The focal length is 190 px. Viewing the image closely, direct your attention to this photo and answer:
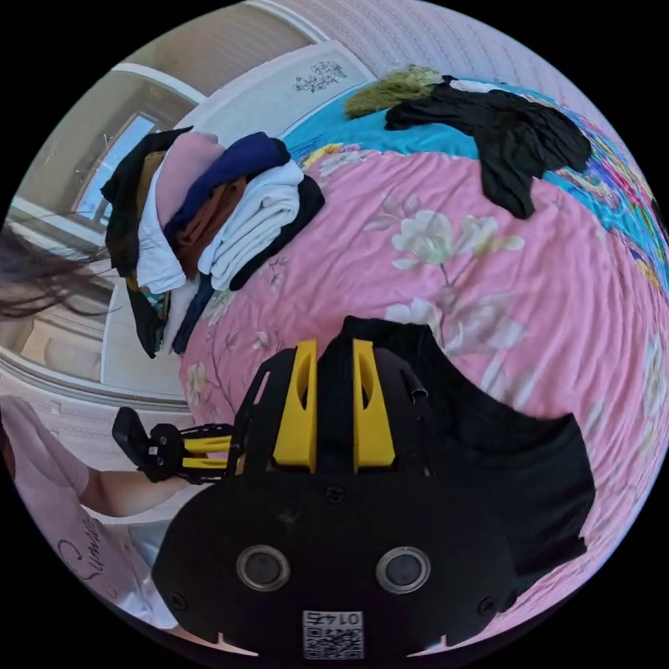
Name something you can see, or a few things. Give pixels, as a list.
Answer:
- loose black garment [515,139]

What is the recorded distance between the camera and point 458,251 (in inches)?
7.89

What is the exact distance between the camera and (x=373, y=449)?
0.201 ft

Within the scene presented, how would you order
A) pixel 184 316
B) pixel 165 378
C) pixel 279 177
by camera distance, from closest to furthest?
pixel 279 177 → pixel 184 316 → pixel 165 378

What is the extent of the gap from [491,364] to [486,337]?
0.029m

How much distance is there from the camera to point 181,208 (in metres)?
0.242

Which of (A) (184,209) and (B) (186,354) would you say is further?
(B) (186,354)

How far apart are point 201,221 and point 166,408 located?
174.8 centimetres

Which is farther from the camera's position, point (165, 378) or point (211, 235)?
point (165, 378)

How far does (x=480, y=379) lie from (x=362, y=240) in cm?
24.8

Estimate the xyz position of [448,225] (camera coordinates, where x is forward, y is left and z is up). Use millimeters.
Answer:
(210, -150, 156)

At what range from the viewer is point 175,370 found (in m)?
1.206

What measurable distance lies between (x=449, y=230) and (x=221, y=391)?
0.503m

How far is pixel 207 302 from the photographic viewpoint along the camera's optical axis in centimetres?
54.5

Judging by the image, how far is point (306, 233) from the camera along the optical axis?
34.9 cm

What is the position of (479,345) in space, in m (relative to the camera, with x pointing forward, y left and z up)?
(0.176, -0.151, -0.004)

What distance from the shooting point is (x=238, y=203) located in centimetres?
31.0

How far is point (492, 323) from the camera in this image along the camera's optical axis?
6.71 inches
